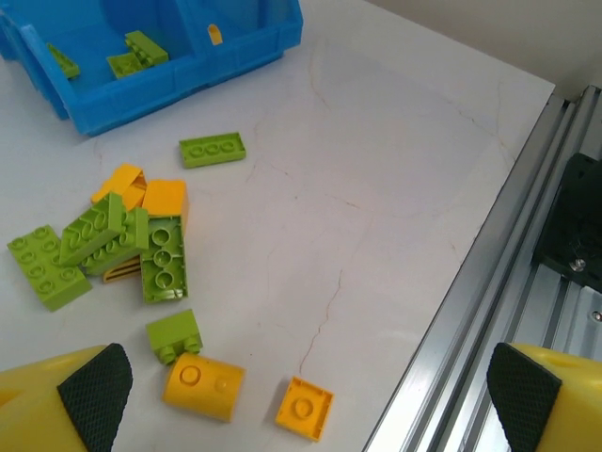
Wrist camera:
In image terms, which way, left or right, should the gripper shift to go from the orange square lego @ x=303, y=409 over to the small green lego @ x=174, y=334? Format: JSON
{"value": "left"}

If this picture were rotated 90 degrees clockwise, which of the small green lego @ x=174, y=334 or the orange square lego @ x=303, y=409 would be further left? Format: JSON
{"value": "the orange square lego"}

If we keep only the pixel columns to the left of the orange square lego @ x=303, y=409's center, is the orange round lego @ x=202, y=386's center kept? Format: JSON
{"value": "yes"}

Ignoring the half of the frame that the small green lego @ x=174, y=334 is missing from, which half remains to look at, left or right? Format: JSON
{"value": "left"}

